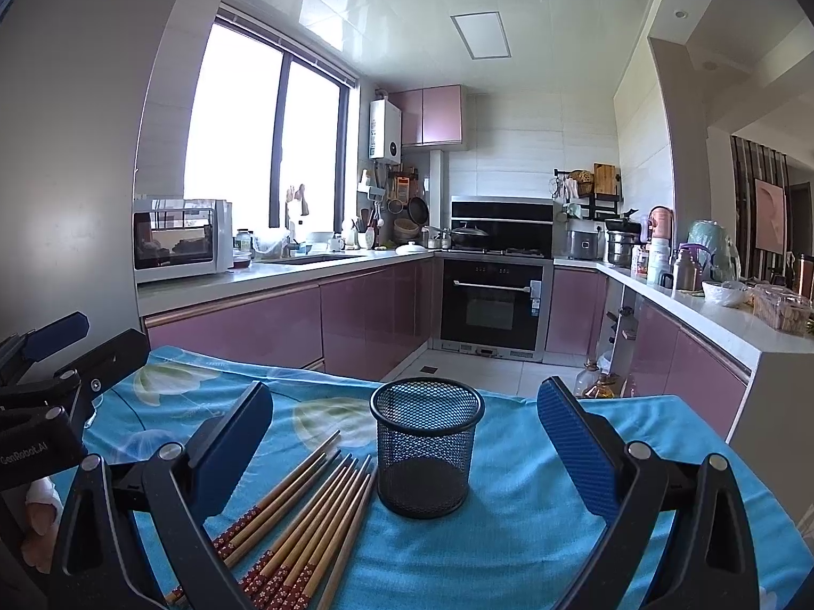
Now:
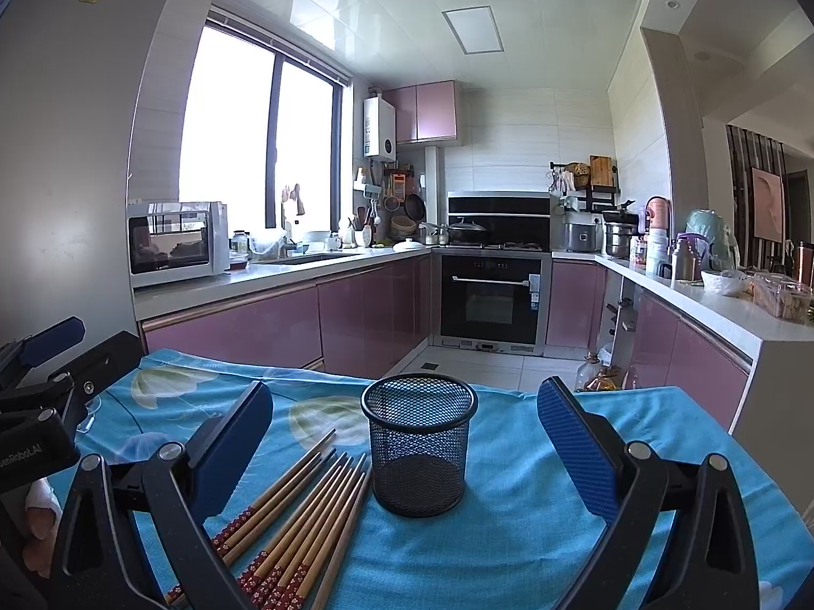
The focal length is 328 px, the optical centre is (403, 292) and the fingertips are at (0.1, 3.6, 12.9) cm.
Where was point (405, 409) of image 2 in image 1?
[411, 412]
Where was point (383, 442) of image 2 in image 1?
[390, 444]
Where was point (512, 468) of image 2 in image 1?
[514, 471]
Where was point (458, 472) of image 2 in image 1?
[462, 475]
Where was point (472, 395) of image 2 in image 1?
[478, 399]
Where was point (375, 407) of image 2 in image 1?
[383, 410]
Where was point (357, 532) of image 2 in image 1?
[362, 532]
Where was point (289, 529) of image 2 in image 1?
[295, 529]
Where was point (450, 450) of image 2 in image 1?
[456, 453]
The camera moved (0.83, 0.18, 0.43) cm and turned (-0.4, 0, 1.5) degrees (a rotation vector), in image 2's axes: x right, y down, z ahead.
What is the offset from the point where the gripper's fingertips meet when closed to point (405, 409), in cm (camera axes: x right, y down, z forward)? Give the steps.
Same point in image 1: (411, 412)
Lens distortion: small
With the camera's turn undone = (411, 412) rotated by (0.4, 0, -1.5) degrees = (414, 409)
Disparity in x = 414 - 405 = 9 px, too small to triangulate
Estimated depth: about 27.3 cm
Right of the camera: about 0.2 cm
Down from the camera: about 10.1 cm
From the fingertips = (right, down, depth) - fingertips = (0.2, 10.1, 27.3) - (0.1, 3.6, 12.9) = (0.1, 6.5, 14.4) cm
Would closing now pinch that exact spot? no
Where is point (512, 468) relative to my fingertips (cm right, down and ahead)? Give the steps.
Same point in image 1: (514, 471)
Lens distortion: too large to triangulate
Estimated depth: about 27.1 cm
Right of the camera: about 10.5 cm
Down from the camera: about 16.9 cm
From the fingertips = (right, down, depth) - fingertips = (10.5, 16.9, 27.1) - (0.1, 3.6, 12.9) = (10.4, 13.3, 14.2) cm
Would closing now pinch that exact spot? no
